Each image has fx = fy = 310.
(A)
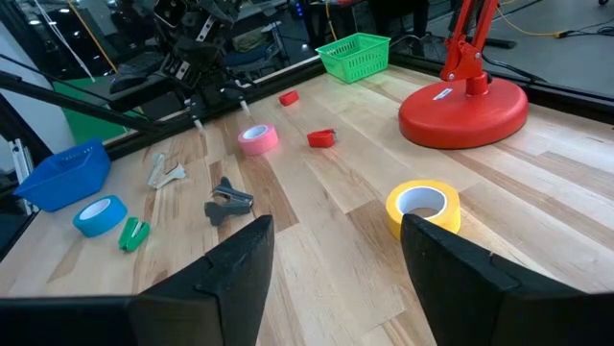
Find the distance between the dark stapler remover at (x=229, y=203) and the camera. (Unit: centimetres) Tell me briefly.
Close to 36.7 cm.
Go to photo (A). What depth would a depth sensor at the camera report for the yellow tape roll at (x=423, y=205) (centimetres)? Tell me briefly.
Close to 28.0 cm.
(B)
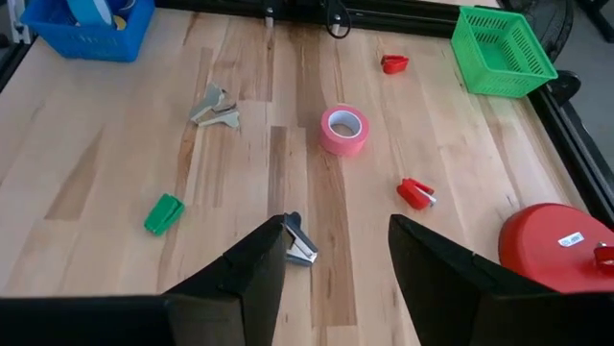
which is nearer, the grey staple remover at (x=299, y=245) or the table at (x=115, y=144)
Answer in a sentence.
The grey staple remover is closest.
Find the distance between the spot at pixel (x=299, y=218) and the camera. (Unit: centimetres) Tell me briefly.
Roughly 30.4 cm from the viewpoint.
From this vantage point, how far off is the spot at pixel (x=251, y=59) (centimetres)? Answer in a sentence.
The spot at pixel (x=251, y=59) sits about 45.5 cm away.
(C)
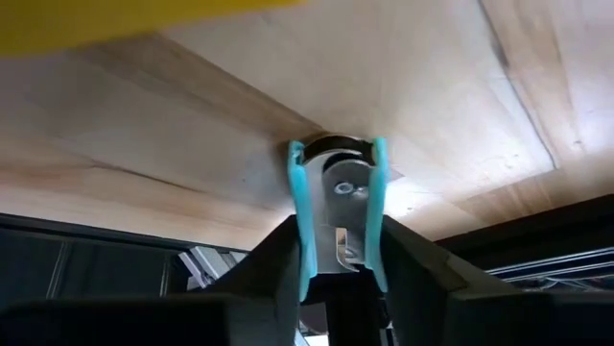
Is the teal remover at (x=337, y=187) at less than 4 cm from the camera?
Nope.
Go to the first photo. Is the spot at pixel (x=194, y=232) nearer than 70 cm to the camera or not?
Yep.
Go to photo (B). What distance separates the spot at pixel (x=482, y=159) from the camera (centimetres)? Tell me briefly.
41.8 cm.
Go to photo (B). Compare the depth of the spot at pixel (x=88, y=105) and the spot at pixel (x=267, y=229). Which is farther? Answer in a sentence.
The spot at pixel (x=88, y=105) sits farther back.
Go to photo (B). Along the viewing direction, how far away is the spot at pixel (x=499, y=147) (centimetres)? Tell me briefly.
43.3 cm.
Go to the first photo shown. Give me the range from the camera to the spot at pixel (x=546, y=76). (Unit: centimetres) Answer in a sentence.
The spot at pixel (x=546, y=76) sits about 211.8 cm away.
